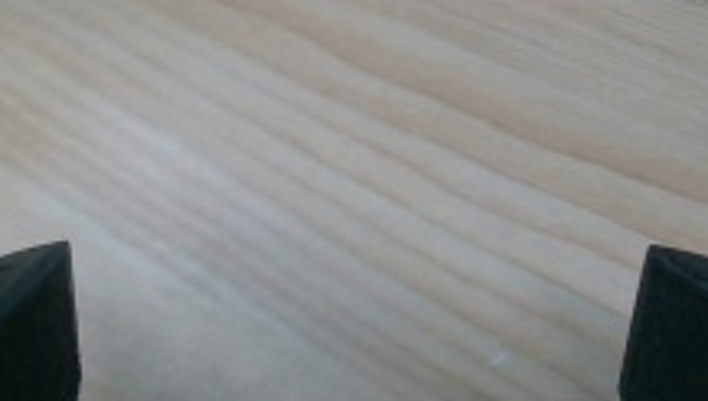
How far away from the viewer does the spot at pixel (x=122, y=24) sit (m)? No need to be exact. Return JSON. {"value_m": 0.17}
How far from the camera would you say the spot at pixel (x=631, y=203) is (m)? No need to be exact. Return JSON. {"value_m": 0.14}
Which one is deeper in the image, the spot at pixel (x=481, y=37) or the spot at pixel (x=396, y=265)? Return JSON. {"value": "spot at pixel (x=481, y=37)"}
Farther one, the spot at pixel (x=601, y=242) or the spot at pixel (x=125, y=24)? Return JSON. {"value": "spot at pixel (x=125, y=24)"}
